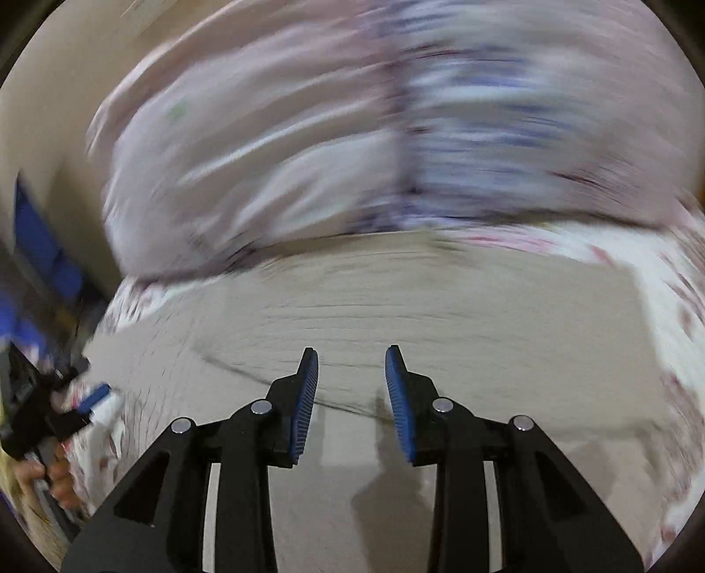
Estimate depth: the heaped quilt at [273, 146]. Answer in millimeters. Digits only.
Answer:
251
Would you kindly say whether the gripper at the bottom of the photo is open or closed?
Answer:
The gripper is open, with a gap between its two fingers.
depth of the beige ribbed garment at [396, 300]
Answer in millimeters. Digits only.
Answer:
198
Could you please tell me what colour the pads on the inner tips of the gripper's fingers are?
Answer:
Blue
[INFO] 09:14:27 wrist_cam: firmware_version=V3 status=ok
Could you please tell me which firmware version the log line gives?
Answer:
V3
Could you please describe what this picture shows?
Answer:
A black gripper with blue-padded fingers reaches over a beige piece of cloth laid on a floral sheet, with bulky pale bedding behind it and a hand holding another black device at the left.
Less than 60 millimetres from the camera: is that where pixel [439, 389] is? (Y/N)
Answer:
N
